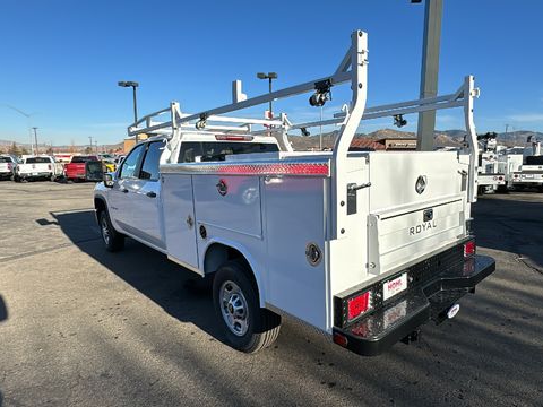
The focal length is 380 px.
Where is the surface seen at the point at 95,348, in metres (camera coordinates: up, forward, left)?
(-1.32, 3.64, 1.59)

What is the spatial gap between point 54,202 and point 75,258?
9.32 m

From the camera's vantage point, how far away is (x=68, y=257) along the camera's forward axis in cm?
697

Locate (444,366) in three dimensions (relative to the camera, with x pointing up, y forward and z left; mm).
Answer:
(-1307, 2950, -1380)

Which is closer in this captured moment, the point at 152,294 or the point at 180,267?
the point at 152,294

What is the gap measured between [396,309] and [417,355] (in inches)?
33.4

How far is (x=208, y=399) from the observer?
109 inches

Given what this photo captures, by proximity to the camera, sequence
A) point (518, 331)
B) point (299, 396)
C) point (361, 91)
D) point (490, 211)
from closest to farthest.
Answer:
1. point (361, 91)
2. point (299, 396)
3. point (518, 331)
4. point (490, 211)

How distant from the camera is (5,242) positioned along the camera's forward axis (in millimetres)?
8279

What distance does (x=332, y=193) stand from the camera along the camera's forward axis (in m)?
2.22

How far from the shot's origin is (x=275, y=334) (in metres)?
3.24

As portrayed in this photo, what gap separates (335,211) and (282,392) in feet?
4.84

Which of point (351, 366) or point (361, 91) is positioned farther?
point (351, 366)

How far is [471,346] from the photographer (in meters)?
3.22

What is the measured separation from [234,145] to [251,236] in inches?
94.5

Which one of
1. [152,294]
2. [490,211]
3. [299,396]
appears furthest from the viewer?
[490,211]

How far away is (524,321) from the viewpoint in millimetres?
3627

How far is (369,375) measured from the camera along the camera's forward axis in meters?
2.91

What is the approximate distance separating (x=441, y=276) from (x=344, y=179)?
157cm

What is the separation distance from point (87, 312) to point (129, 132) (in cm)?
277

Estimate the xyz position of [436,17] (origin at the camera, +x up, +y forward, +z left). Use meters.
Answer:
(4.85, 9.63, -4.29)

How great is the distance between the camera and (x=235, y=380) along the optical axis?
2.98m
